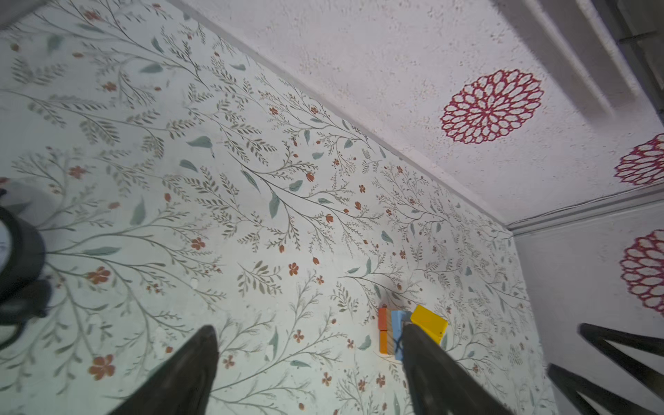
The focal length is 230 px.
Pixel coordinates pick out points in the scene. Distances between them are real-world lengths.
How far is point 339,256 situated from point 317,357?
13.5 cm

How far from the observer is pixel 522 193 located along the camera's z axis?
2.164ft

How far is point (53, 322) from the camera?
202mm

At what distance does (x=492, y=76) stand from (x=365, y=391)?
546 mm

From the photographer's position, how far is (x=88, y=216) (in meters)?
0.24

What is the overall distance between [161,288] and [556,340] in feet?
3.01

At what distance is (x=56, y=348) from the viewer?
0.650ft

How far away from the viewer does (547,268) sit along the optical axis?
0.68 meters

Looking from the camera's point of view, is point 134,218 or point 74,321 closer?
point 74,321

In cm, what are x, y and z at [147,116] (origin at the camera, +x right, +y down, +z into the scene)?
(-21.4, -10.8, 30.2)

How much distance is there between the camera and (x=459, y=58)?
0.42 m

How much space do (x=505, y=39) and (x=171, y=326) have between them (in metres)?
0.62

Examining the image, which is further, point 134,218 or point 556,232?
point 556,232

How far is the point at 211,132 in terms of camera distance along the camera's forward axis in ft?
1.11

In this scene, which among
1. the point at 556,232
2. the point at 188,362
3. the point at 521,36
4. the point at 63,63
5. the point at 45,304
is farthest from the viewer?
the point at 556,232

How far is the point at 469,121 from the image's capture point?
0.52 m

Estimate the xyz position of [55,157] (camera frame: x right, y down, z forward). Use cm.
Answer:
(-26.7, -4.7, 24.2)
